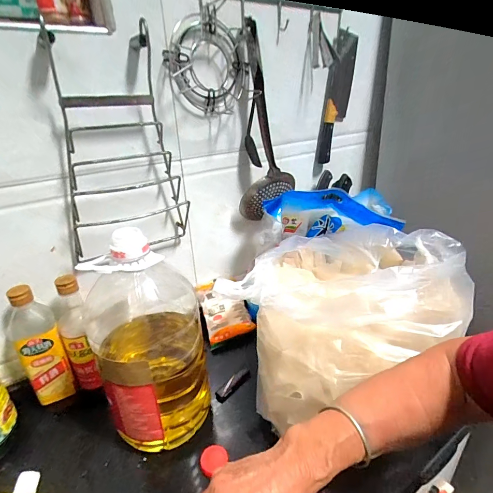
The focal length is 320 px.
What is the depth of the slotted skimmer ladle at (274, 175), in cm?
67.0
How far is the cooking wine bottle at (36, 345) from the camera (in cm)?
54.0
